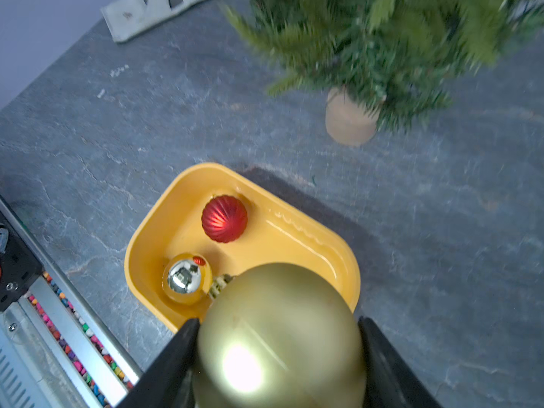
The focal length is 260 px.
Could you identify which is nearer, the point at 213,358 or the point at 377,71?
the point at 213,358

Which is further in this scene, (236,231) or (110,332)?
(110,332)

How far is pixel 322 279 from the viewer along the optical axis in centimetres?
8.8

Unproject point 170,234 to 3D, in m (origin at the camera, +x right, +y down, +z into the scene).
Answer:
(-0.136, 0.037, 0.350)

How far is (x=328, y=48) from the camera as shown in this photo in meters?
0.180

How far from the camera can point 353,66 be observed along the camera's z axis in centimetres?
17.5

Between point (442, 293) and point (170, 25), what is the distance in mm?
638

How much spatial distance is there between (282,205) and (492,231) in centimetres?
25.9

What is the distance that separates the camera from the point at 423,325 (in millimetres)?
293

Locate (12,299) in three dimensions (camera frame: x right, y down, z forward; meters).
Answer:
(-0.362, 0.123, 0.367)

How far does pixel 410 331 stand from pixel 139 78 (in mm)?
573

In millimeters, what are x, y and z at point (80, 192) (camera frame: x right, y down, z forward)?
(-308, -18, 415)

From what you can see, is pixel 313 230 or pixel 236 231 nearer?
pixel 313 230

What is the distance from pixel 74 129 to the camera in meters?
0.461

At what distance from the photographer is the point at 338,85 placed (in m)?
0.184

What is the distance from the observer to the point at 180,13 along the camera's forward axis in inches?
20.50

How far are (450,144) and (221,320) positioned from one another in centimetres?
39.8

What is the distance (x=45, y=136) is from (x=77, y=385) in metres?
0.391

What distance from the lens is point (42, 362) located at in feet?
1.120

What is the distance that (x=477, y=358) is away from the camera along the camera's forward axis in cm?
27.6

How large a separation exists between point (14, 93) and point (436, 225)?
810mm

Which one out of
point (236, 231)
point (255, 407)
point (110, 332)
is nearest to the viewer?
point (255, 407)

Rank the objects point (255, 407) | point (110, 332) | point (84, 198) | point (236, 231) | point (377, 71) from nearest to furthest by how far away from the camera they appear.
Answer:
point (255, 407) → point (377, 71) → point (236, 231) → point (110, 332) → point (84, 198)
